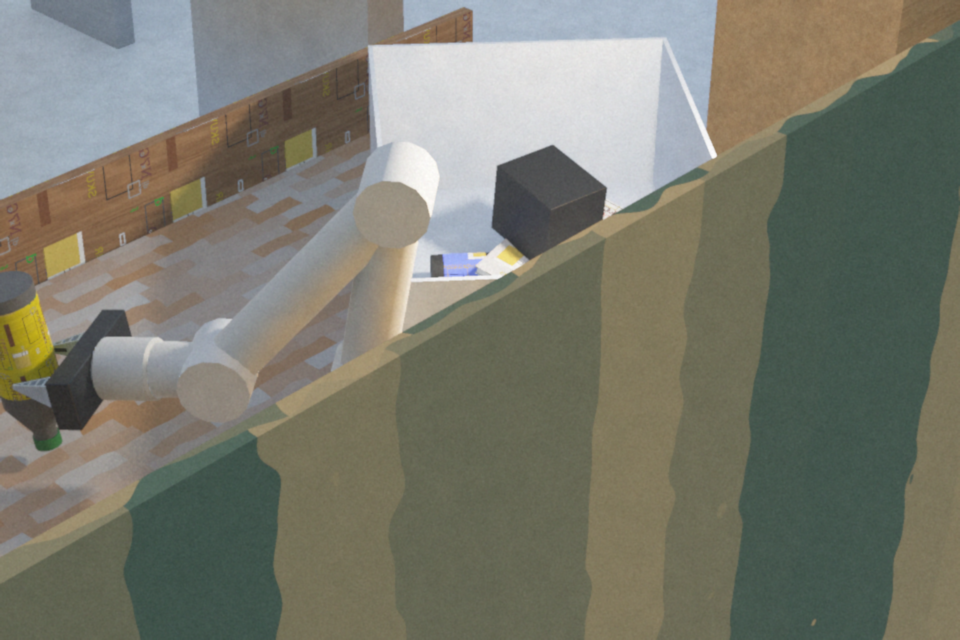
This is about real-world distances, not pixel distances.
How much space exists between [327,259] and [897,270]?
1.859ft

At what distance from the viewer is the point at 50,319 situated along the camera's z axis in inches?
89.30

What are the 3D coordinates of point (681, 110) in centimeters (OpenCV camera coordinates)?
(25.8, -26.8, 235.1)

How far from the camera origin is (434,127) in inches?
98.47

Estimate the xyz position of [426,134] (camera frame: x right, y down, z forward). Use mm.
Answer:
(-73, -253, 2506)

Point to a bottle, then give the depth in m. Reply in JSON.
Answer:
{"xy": [26, 357], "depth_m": 1.920}

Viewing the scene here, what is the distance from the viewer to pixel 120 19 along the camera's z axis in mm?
5124

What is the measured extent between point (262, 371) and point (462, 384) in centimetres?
87.6

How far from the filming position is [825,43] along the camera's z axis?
3.733 meters

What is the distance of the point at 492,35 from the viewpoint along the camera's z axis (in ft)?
17.292

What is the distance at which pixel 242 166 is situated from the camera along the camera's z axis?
8.471ft

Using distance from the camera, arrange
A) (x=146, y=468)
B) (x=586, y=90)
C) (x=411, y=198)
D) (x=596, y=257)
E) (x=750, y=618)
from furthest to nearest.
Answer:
(x=586, y=90) → (x=146, y=468) → (x=750, y=618) → (x=411, y=198) → (x=596, y=257)

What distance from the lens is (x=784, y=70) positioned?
3.833 meters

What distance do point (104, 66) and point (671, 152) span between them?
2975 millimetres

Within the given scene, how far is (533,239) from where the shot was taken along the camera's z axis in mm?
2262

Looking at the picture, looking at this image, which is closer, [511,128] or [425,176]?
[425,176]

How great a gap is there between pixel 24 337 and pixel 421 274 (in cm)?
60.7

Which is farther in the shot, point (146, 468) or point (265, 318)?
point (146, 468)
